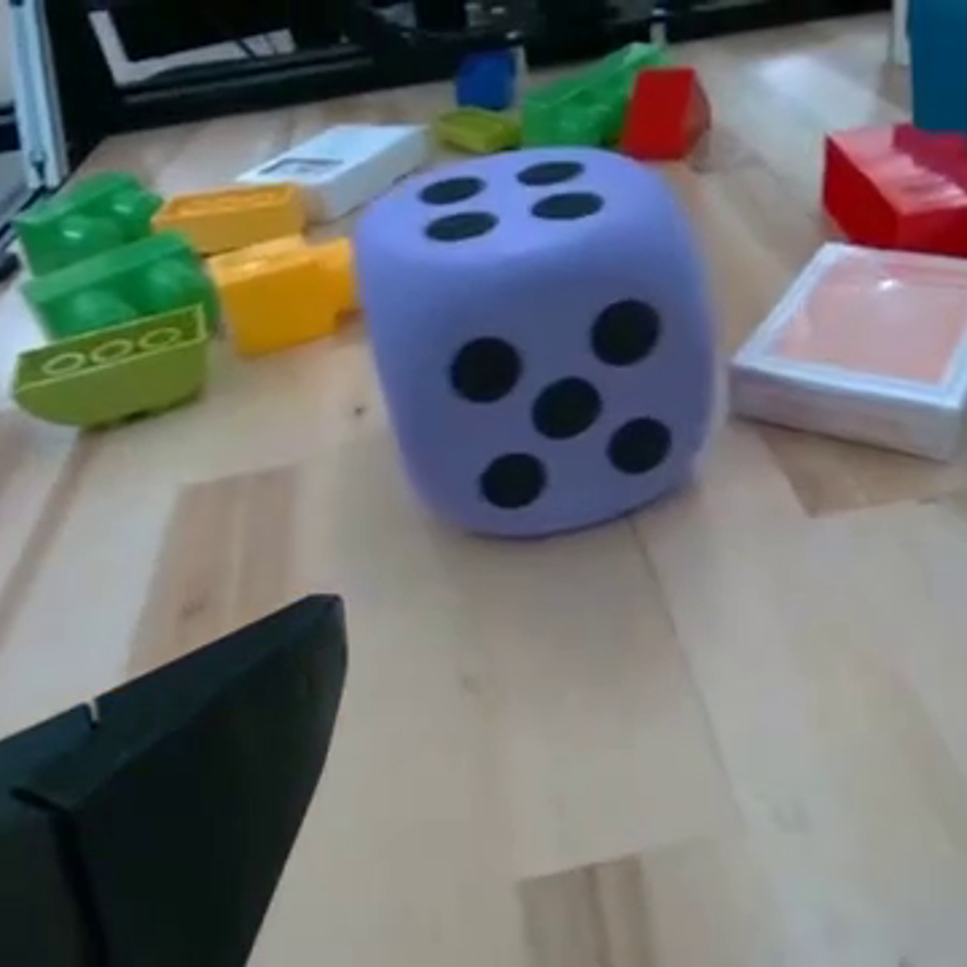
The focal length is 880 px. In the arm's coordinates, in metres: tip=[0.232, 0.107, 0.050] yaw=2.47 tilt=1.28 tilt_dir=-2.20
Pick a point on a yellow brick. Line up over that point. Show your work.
Yellow brick: at (224, 218)
Spot straight below the gripper: (702, 916)
Error right in the picture ≈ -0.191 m
Error up in the picture ≈ 0.324 m
Picture right, in the arm's axes = (cos(yaw), sin(yaw)) = (cos(2.47), sin(2.47)) = (-0.783, 0.622)
Picture up, in the arm's axes = (-sin(yaw), cos(yaw)) = (-0.622, -0.783)
Move = error right × picture right + error up × picture up = -0.191 × (-0.783, 0.622) + 0.324 × (-0.622, -0.783) = (-0.052, -0.372) m
Target = tip + move = (0.232, 0.107) + (-0.052, -0.372) = (0.180, -0.265) m
Length of the move = √((-0.052)² + (-0.372)²) = 0.376 m
Lined up already (within 0.02 m)? 0.376 ≥ 0.02, so no
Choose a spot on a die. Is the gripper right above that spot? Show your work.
Die: at (535, 304)
Spot straight below the gripper: (702, 916)
Error right in the picture ≈ -0.024 m
Error up in the picture ≈ 0.102 m
Picture right, in the arm's axes = (cos(yaw), sin(yaw)) = (cos(2.47), sin(2.47)) = (-0.783, 0.622)
Picture up, in the arm's axes = (-sin(yaw), cos(yaw)) = (-0.622, -0.783)
Move = error right × picture right + error up × picture up = -0.024 × (-0.783, 0.622) + 0.102 × (-0.622, -0.783) = (-0.045, -0.095) m
Target = tip + move = (0.232, 0.107) + (-0.045, -0.095) = (0.187, 0.012) m
Length of the move = √((-0.045)² + (-0.095)²) = 0.105 m
Lined up (within 0.02 m)? 0.105 ≥ 0.02, so no
